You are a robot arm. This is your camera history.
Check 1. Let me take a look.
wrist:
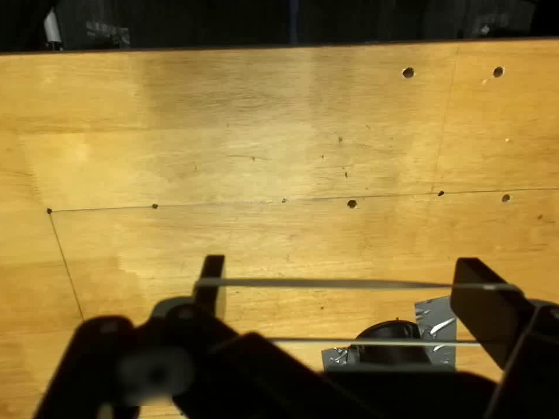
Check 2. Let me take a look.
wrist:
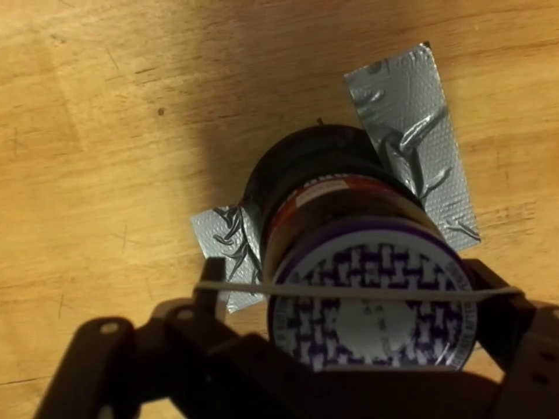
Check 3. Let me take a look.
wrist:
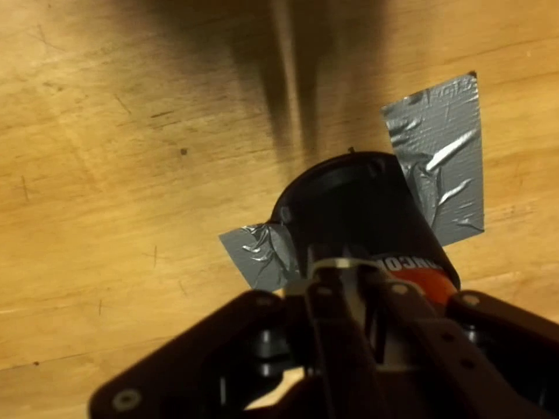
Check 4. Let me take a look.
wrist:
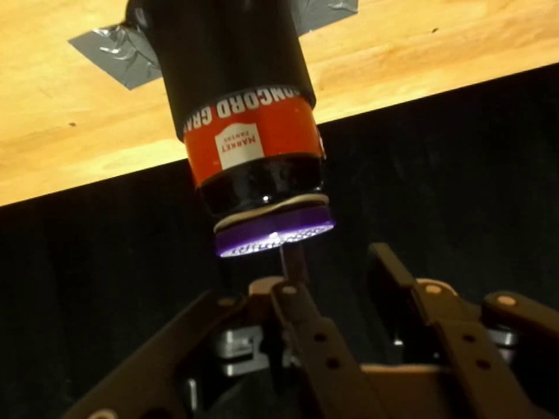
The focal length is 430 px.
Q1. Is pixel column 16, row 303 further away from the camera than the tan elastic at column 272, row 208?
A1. Yes

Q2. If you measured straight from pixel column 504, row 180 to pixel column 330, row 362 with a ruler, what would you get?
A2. 74.5 cm

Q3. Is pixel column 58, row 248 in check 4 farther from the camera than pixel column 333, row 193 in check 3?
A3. Yes

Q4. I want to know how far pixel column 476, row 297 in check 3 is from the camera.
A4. 12.3 cm

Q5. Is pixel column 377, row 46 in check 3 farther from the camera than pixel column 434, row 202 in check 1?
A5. No

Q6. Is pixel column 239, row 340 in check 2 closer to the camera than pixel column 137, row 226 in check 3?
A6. Yes

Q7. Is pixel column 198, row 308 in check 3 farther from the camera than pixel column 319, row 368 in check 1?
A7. No

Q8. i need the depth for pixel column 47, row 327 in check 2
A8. 28.2 cm

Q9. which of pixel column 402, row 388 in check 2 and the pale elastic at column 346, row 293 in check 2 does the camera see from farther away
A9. The pale elastic at column 346, row 293 in check 2

